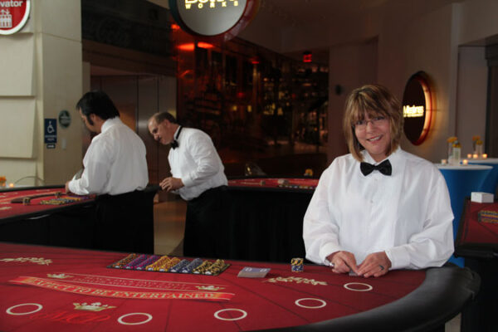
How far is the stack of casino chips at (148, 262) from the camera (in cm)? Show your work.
Edge pixels: (136, 269), (158, 255)
Actual size ≈ 10.4 cm
Size in pixels = √((158 − 136)² + (269 − 255)²) = 26 px
Focal length ≈ 500 px
Depth = focal length × actual size ÷ size in pixels = 500 × 10.4 ÷ 26 = 200.0 cm
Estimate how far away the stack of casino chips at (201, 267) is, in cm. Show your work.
Edge pixels: (194, 274), (209, 260)
Actual size ≈ 7.8 cm
Size in pixels = √((209 − 194)² + (274 − 260)²) = 21 px
Depth = focal length × actual size ÷ size in pixels = 500 × 7.8 ÷ 21 = 185.7 cm
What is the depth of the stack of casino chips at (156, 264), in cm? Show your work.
Edge pixels: (145, 269), (171, 257)
Actual size ≈ 11.0 cm
Size in pixels = √((171 − 145)² + (269 − 257)²) = 29 px
Depth = focal length × actual size ÷ size in pixels = 500 × 11.0 ÷ 29 = 189.7 cm
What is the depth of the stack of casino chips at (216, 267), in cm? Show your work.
Edge pixels: (223, 260), (208, 275)
Actual size ≈ 8.1 cm
Size in pixels = √((223 − 208)² + (275 − 260)²) = 21 px
Depth = focal length × actual size ÷ size in pixels = 500 × 8.1 ÷ 21 = 192.9 cm
